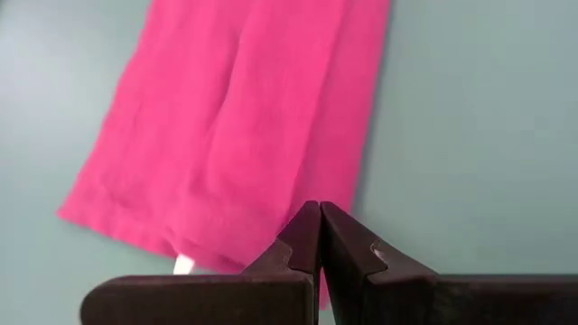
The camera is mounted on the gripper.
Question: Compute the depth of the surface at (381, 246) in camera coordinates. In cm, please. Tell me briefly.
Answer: Approximately 7.0 cm.

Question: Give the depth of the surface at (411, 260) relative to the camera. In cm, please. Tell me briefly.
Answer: Around 6.5 cm.

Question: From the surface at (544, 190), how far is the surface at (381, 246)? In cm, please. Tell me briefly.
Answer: 11.8 cm

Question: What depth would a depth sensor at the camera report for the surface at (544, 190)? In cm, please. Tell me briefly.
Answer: It's 13.6 cm away.

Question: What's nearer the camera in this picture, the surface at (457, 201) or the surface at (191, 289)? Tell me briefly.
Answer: Pretty sure it's the surface at (191, 289).

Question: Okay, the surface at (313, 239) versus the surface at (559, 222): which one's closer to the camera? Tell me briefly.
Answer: The surface at (313, 239), I think.

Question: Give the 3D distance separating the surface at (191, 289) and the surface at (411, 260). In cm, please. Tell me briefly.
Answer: About 4.9 cm apart.

